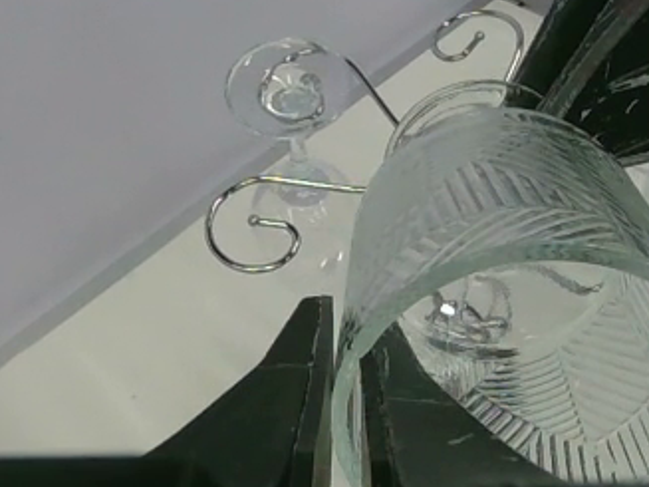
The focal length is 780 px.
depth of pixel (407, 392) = 9.8 centimeters
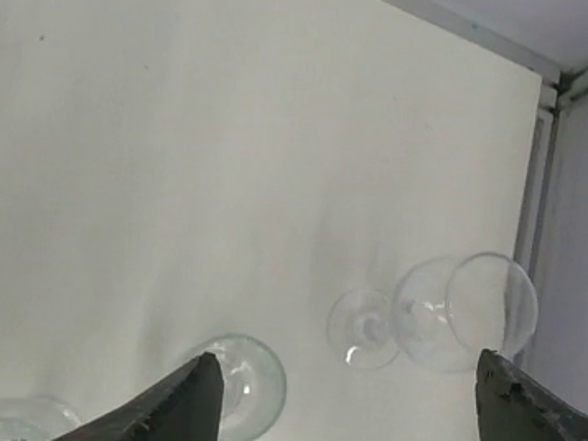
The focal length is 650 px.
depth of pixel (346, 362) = 53.1 centimeters
